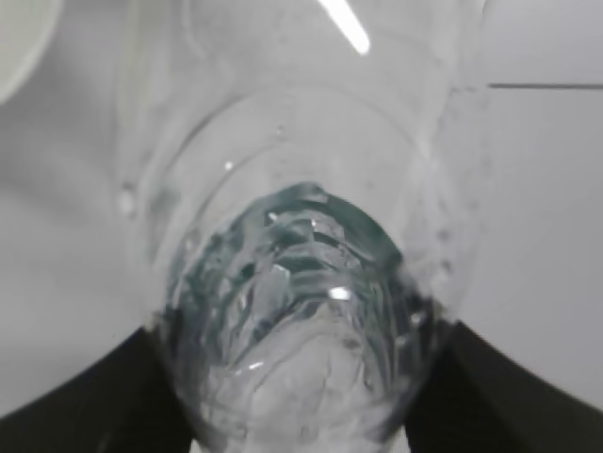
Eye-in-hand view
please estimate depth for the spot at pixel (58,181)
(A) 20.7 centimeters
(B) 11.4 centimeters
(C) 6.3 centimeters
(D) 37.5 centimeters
A
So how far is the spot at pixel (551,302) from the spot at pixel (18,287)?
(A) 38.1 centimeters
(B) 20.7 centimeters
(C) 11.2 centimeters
A
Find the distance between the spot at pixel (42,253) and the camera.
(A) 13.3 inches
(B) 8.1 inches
B
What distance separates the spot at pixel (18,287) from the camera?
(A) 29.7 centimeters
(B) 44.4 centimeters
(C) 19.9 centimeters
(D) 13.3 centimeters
C
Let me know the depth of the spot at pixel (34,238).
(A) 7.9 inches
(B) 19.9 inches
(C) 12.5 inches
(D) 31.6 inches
A
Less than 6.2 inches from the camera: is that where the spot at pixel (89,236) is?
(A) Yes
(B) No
B
